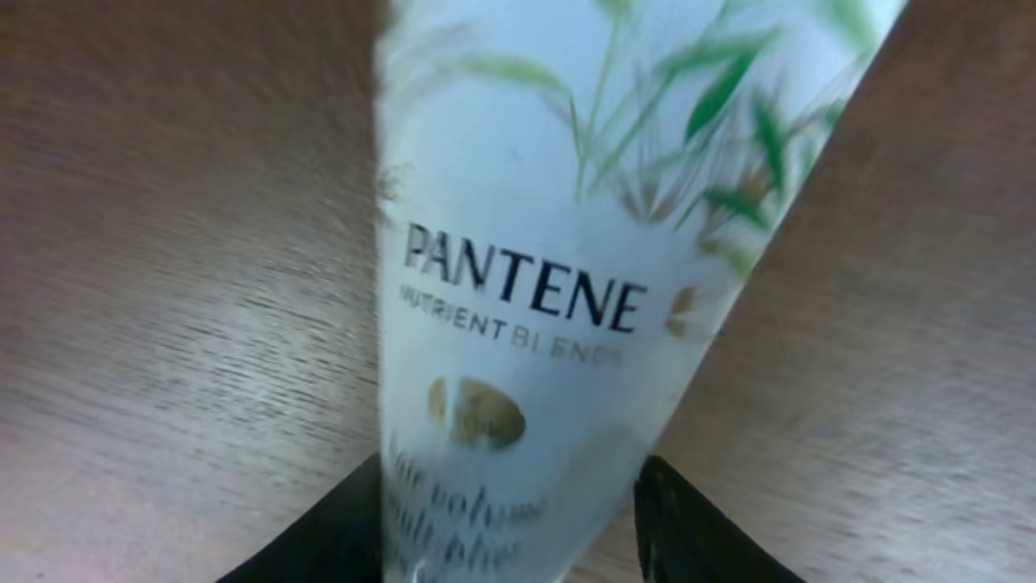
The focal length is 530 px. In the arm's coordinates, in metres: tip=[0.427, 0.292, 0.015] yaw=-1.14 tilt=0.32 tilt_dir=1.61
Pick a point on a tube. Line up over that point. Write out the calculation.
Tube: at (606, 128)
Going straight down, the gripper lands at: (512, 482)
Gap right in the image ≈ 0.015 m
Gap up in the image ≈ 0.061 m
Image right, in the arm's axes = (cos(yaw), sin(yaw)) = (cos(-1.14), sin(-1.14)) = (0.418, -0.909)
Image up, in the arm's axes = (-sin(yaw), cos(yaw)) = (0.909, 0.418)
Move = gap right · image right + gap up · image up = 0.015 · (0.418, -0.909) + 0.061 · (0.909, 0.418) = (0.062, 0.012) m
New position = tip + move = (0.427, 0.292) + (0.062, 0.012) = (0.489, 0.304) m
Length of the move = √(0.062² + 0.012²) = 0.063 m
Lined up already (within 0.02 m)? 0.063 ≥ 0.02, so no
